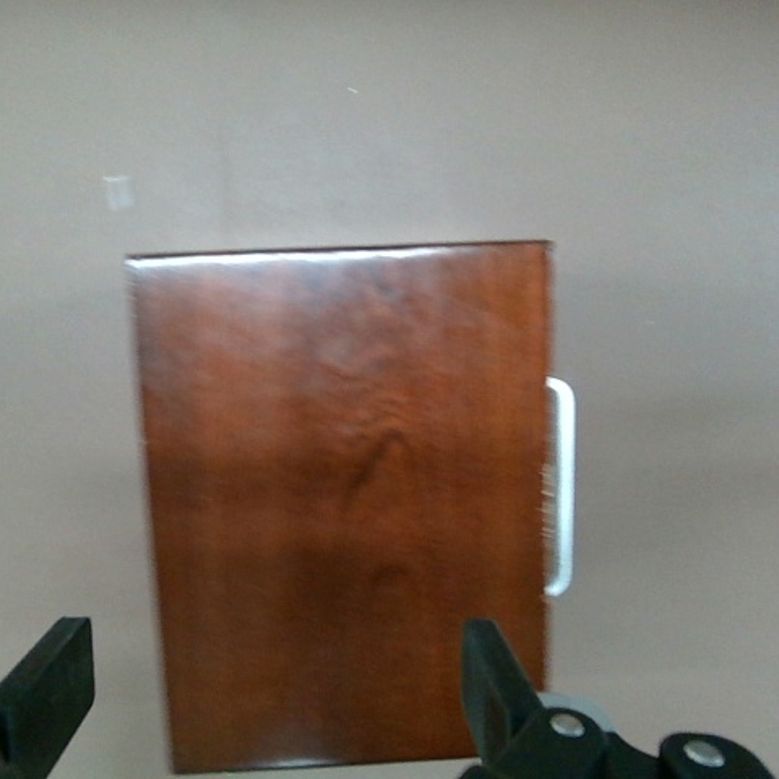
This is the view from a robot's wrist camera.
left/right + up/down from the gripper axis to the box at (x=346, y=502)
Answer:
You'd move 2.8cm to the right and 2.5cm down.
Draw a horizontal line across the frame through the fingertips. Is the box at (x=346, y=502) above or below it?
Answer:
The box at (x=346, y=502) appears above the fingertips in the frame.
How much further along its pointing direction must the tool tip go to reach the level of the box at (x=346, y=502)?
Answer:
Close to 23.2cm.
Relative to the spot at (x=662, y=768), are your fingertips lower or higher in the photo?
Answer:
The fingertips are higher in the photo.
